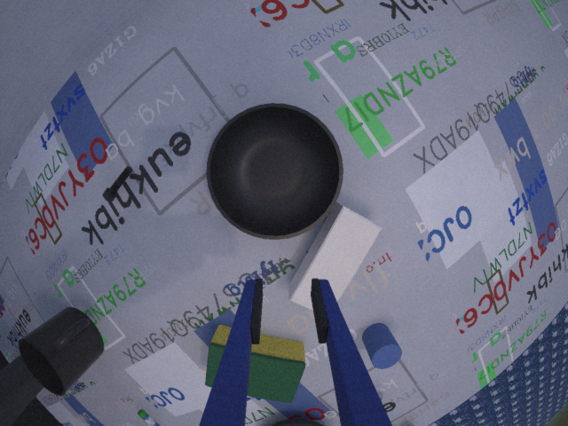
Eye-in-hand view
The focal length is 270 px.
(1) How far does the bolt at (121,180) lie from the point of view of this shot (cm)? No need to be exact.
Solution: The depth is 22 cm.
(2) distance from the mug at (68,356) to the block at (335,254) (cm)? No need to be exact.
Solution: About 30 cm apart.
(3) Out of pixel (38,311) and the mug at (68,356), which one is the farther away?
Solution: Probably pixel (38,311).
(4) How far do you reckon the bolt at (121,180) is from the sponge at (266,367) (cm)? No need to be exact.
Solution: Straight line: 22 cm.
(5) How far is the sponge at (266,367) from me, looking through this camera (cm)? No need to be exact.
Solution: Estimated at 21 cm.
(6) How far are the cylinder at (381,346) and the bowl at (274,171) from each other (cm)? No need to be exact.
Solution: 18 cm or so.
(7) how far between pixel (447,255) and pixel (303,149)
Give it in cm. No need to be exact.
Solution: Just about 18 cm.
